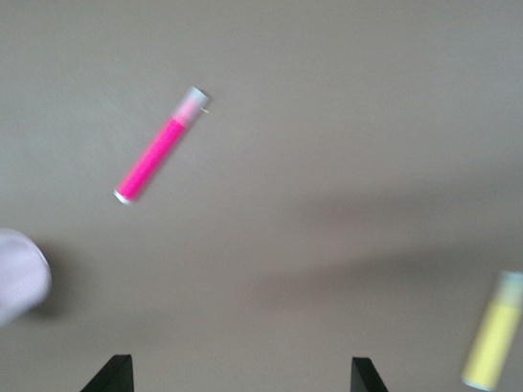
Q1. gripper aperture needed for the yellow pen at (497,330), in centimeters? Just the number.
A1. 3.8

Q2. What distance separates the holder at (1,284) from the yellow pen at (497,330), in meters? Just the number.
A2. 0.489

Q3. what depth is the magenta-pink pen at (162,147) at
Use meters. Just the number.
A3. 0.363

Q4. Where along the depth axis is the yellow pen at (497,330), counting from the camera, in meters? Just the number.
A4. 0.387

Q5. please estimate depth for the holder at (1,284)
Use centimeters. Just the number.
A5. 33.2

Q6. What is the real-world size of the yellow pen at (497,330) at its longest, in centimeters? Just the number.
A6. 13.6

